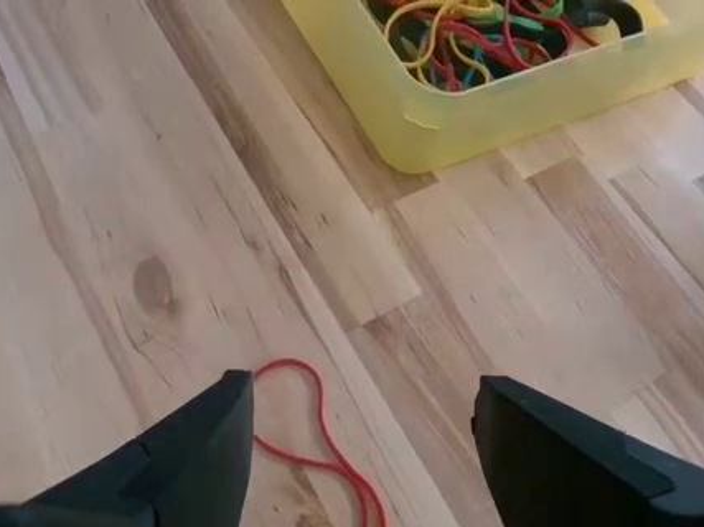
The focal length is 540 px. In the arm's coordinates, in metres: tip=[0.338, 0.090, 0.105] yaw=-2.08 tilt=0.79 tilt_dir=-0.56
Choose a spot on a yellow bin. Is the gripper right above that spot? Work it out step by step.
Yellow bin: at (429, 125)
Going straight down, the gripper lands at: (330, 464)
Gap right in the picture ≈ 0.041 m
Gap up in the picture ≈ 0.138 m
Picture right, in the arm's axes = (cos(yaw), sin(yaw)) = (cos(-2.08), sin(-2.08)) = (-0.487, -0.873)
Picture up, in the arm's axes = (-sin(yaw), cos(yaw)) = (0.873, -0.487)
Move = gap right · picture right + gap up · picture up = 0.041 · (-0.487, -0.873) + 0.138 · (0.873, -0.487) = (0.101, -0.103) m
New position = tip + move = (0.338, 0.090) + (0.101, -0.103) = (0.439, -0.013) m
Length of the move = √(0.101² + (-0.103)²) = 0.144 m
Lined up (within 0.02 m)? 0.144 ≥ 0.02, so no
